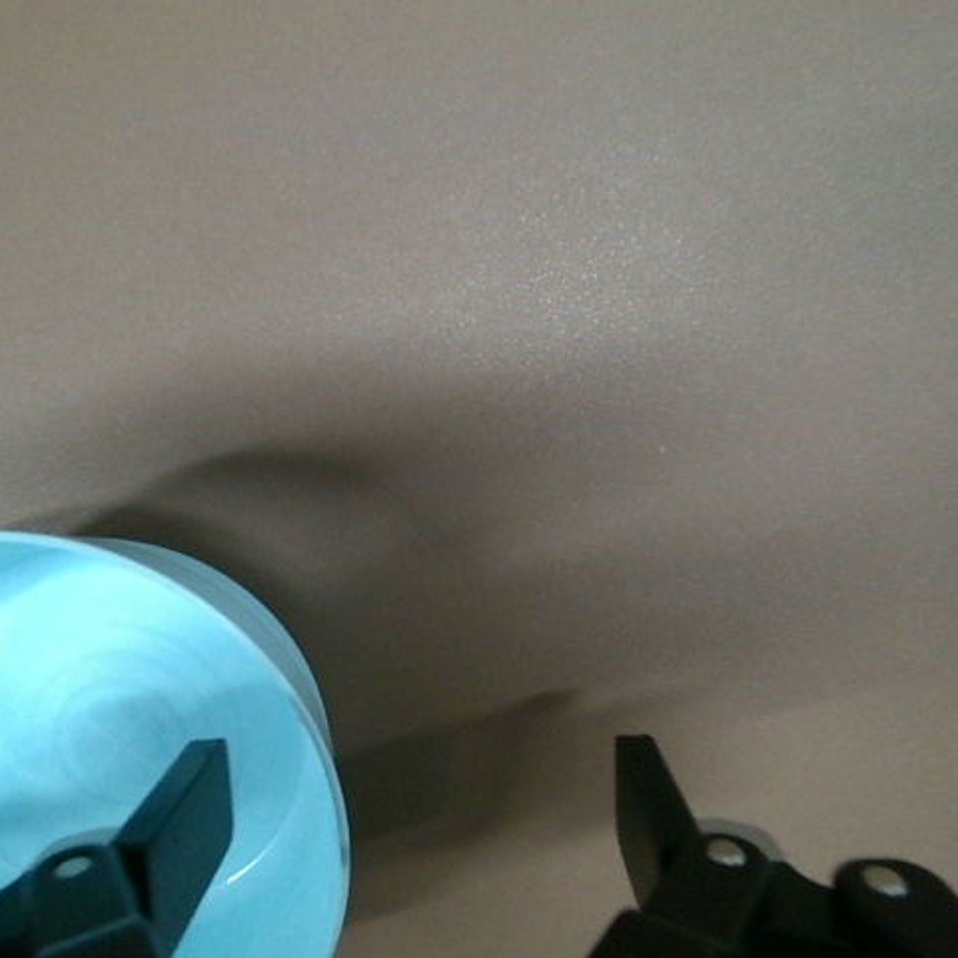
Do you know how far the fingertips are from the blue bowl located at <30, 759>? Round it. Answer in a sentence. The gap is 10 cm.
